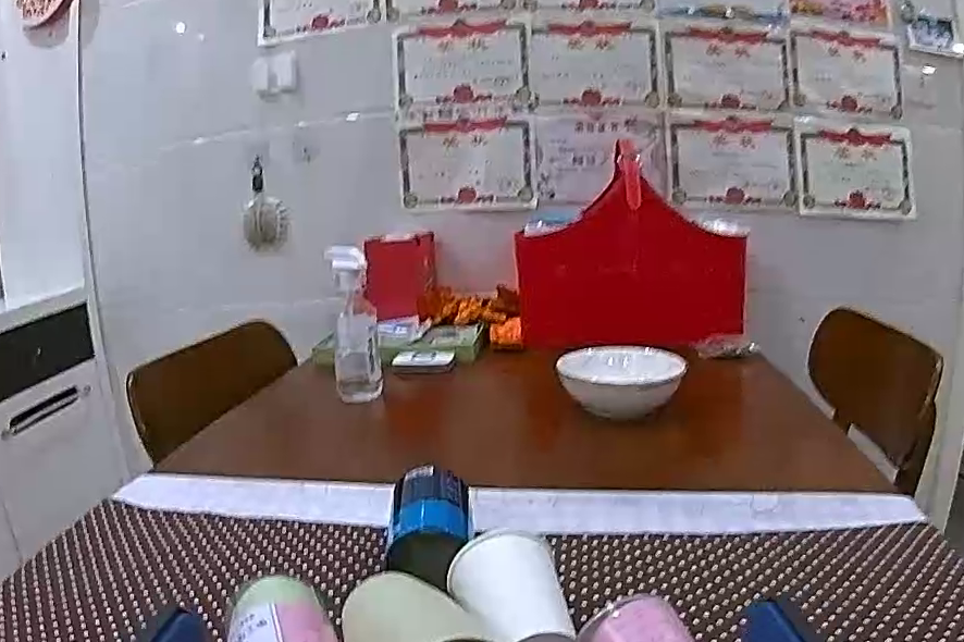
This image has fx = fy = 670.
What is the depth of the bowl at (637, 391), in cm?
84.9
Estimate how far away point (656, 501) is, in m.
0.613
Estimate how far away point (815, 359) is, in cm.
115.6
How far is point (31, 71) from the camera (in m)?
1.318
